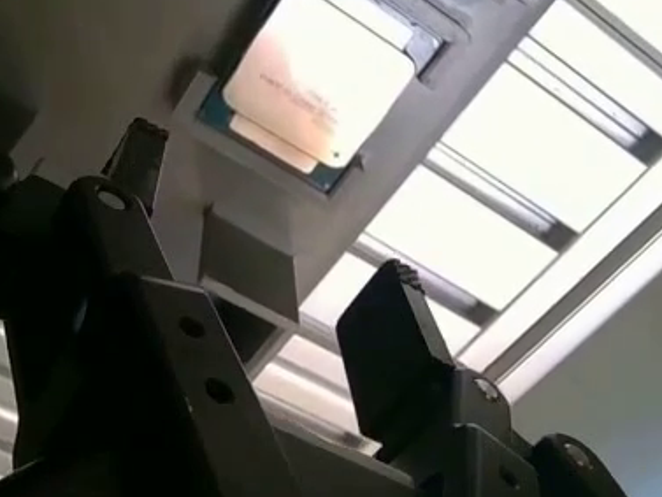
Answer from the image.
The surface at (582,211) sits 25 centimetres from the camera.
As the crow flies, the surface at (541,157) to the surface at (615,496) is 15 centimetres.
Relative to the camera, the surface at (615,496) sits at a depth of 11 centimetres.
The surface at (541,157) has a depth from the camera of 24 centimetres.
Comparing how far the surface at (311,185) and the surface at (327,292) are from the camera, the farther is the surface at (327,292).
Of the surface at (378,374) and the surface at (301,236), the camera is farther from the surface at (301,236).
